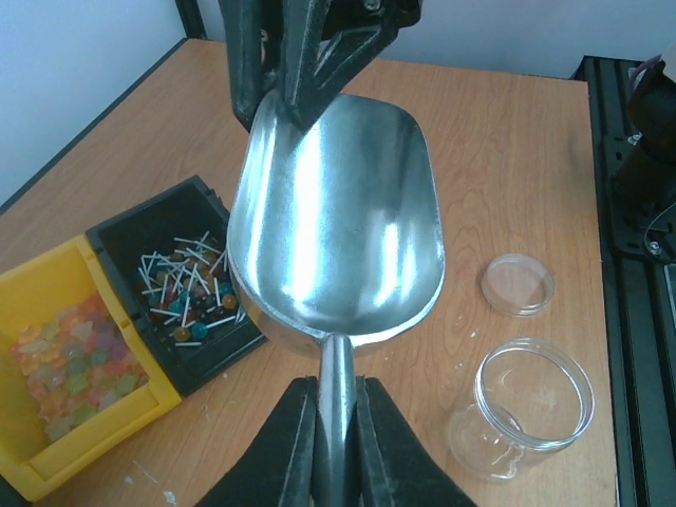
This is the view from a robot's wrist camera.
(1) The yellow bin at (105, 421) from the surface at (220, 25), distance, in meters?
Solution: 0.784 m.
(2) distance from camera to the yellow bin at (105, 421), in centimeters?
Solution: 31.5 cm.
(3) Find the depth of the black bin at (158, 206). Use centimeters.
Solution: 41.1 cm.
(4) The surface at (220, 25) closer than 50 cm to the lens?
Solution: No.
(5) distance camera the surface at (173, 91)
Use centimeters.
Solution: 68.1 cm.
